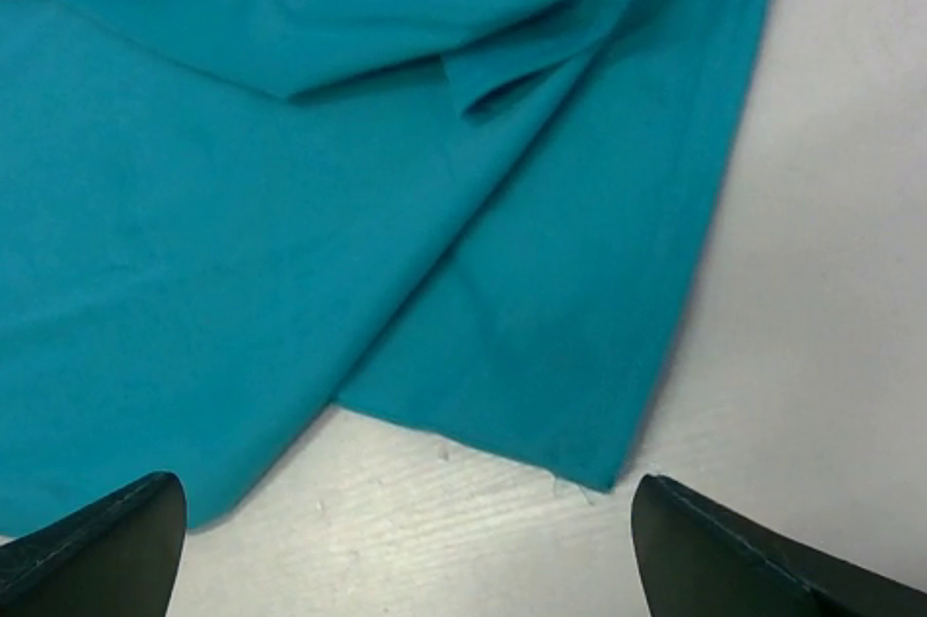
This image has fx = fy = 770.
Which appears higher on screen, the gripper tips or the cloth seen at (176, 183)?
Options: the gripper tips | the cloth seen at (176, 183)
the cloth seen at (176, 183)
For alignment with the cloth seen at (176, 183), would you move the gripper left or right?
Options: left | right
left
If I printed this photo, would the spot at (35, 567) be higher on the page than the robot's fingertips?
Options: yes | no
no
